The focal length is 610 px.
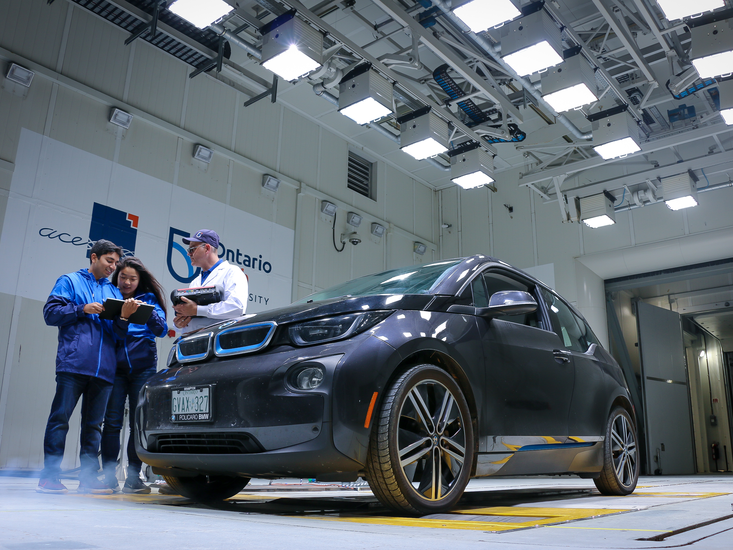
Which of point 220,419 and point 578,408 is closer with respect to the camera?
point 220,419

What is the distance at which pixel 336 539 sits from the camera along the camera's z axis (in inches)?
61.5

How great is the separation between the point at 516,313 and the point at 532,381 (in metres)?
0.42

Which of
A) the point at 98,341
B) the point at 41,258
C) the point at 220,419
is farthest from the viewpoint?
the point at 41,258

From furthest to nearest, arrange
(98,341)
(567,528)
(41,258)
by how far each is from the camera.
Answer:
(41,258) > (98,341) > (567,528)

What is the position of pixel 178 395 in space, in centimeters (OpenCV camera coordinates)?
(-78, 50, 255)

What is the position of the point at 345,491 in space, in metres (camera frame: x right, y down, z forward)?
(-0.16, 1.60, 4.53)

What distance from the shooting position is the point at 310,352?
2.28m

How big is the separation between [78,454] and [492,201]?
9735 mm

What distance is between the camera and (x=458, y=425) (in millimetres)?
2553

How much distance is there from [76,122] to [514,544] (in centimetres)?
799

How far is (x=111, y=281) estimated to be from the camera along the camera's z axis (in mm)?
4003

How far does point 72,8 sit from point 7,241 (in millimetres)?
3283

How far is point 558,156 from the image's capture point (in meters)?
10.5

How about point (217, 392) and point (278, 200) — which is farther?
point (278, 200)

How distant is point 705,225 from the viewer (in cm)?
1076

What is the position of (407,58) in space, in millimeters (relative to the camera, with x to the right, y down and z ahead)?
(570, -2969, 8399)

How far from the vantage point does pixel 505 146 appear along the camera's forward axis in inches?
487

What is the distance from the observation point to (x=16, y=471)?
20.6 ft

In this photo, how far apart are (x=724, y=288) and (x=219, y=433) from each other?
14.2 m

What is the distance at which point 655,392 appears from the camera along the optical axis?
1175 centimetres

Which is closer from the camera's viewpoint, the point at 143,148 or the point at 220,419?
the point at 220,419

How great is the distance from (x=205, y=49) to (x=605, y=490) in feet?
25.9
